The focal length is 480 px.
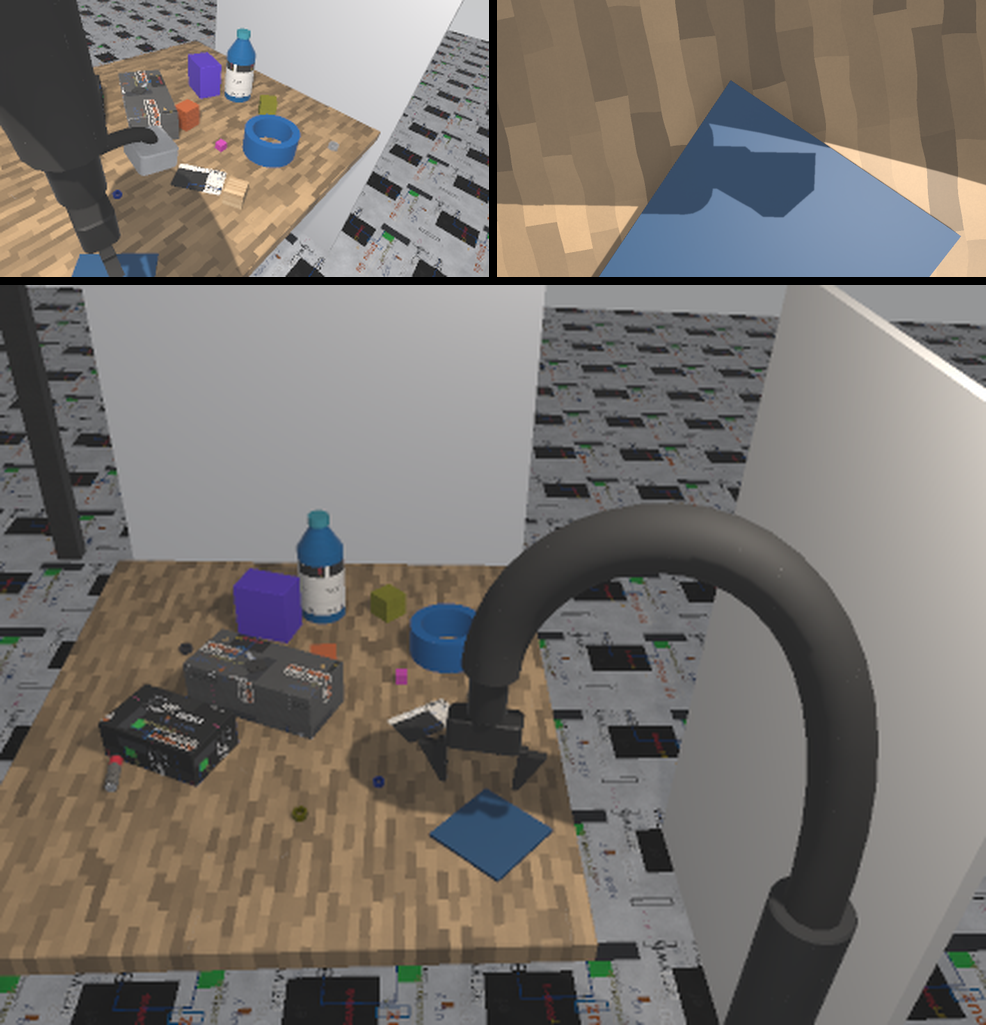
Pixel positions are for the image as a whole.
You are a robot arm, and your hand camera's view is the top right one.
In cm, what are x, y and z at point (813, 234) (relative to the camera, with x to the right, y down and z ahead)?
(2.6, 3.4, 17.3)

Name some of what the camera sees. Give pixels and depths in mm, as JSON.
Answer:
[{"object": "tile", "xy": [769, 227], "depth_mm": 172}]

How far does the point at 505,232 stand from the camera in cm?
17.5

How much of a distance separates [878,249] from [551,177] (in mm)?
121

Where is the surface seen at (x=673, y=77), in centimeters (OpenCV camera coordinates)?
(-2.4, -2.2, 16.8)

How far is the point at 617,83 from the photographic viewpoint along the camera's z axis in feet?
0.550

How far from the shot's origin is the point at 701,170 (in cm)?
16.8

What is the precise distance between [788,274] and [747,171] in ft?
0.135

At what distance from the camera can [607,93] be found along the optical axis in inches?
6.61

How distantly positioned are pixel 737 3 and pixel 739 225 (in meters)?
0.077

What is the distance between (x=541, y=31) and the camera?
0.538 feet

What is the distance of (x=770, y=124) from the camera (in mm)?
166

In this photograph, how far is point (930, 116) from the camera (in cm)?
17.3

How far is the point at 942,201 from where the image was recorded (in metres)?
0.178

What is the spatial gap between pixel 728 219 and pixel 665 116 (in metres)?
0.043
